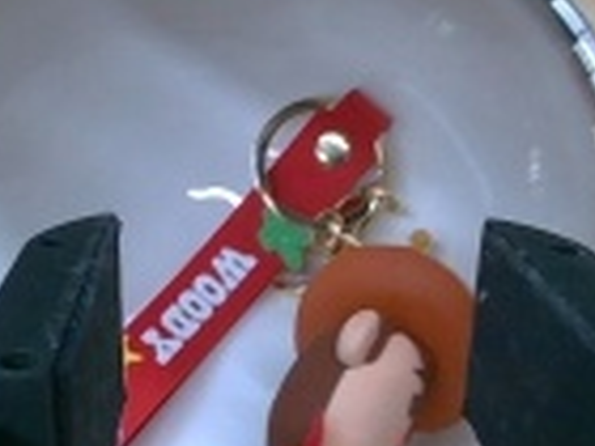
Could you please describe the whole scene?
A keychain with a red strap reading "WOODY" lies on a smooth, pale surface. Attached to it are a metal ring, a small green charm and a figure with an orange-brown hat. Two dark gripper jaws are visible at the left and right edges.
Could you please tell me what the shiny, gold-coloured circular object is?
A metal key ring.
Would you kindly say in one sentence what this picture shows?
The picture shows a Woody keychain with a red strap and a toy figure, lying on a pale surface between two dark gripper jaws.
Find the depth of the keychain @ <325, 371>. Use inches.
6.0 inches
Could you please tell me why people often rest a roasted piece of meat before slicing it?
Resting helps the meat keep more of its juices when it is cut.
